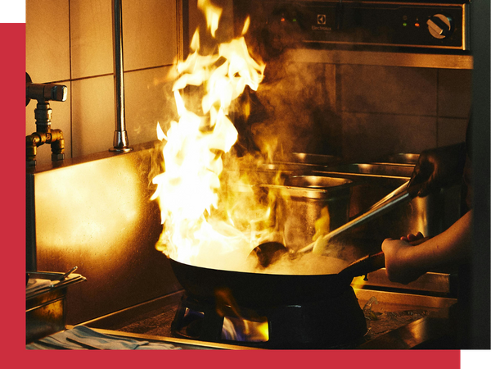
What's the as-the-crow-flies distance from the cooking spoon at column 322, row 242 to the wok at column 271, row 283?
a. 0.27 m
b. 0.45 m
a. 0.27 m
Determine whether the white cloth is located at a distance greater than 1.1 m from the camera.
a. Yes
b. No
a. Yes
How far are the white cloth at column 93, row 342 and the metal tray at column 47, row 305 from each other?
a. 0.11 m
b. 0.23 m
c. 0.05 m
d. 0.49 m
a. 0.11 m
